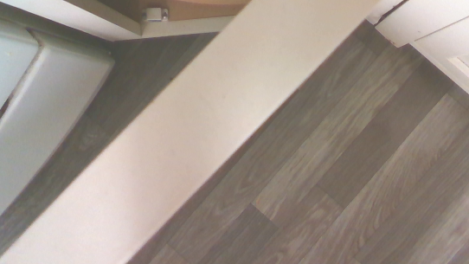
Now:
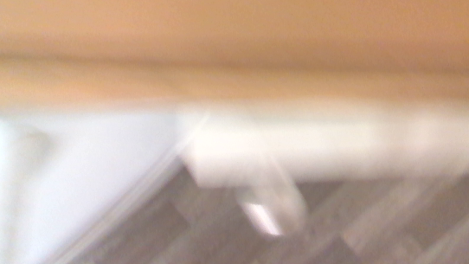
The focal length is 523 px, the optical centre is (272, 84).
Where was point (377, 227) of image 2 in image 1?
[290, 189]
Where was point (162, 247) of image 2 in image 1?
hidden
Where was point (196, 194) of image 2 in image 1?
hidden
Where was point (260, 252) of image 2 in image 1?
[170, 234]
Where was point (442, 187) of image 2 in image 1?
[352, 138]
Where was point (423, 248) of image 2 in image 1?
[341, 206]
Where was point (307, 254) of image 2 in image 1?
[220, 229]
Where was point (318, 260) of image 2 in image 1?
[232, 234]
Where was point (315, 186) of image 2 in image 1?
hidden
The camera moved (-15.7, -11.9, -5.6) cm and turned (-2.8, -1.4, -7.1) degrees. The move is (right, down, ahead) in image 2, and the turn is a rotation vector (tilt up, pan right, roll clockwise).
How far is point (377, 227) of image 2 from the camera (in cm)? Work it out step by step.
Match in image 1: (290, 189)
Lens distortion: small
Corrected for the turn = (290, 189) rotated by (2.8, 1.4, 7.1) degrees = (291, 165)
Parallax in x = 291 - 377 = -86 px
Pixels from centre = 291 - 272 = 19 px
Depth = (focal length * move right - pixels from centre * move ahead) / parallax = (523 * (-15.7) - 19 * (-5.6)) / (-86) = (-8211.1 - (-106.4)) / (-86) = -8104.7 / (-86) = 94.2 cm
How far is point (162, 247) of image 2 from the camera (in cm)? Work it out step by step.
Match in image 1: hidden, so can't triangulate
Depth ≈ 96.6 cm
